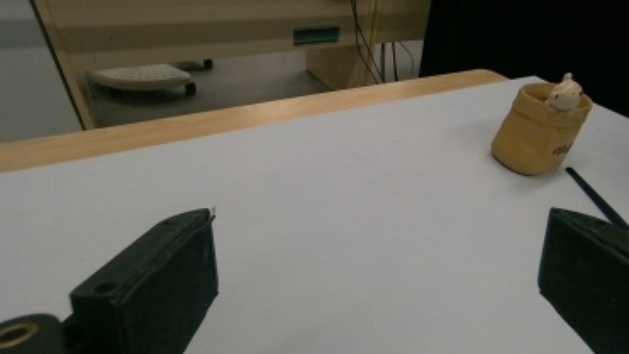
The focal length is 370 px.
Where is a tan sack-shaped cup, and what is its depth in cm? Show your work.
Pixel: (541, 127)
Edge pixels: (515, 172), (570, 73)
Apparent span = sqrt((570 - 515)**2 + (172 - 73)**2) = 113 px
Real span ~ 10.6 cm
Depth = focal length * real span / apparent span = 370 * 10.6 / 113 = 34.7 cm
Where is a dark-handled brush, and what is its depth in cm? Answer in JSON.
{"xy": [599, 202], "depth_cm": 36.6}
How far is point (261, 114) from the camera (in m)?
0.484
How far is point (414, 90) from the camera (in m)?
0.600
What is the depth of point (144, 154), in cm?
36.0
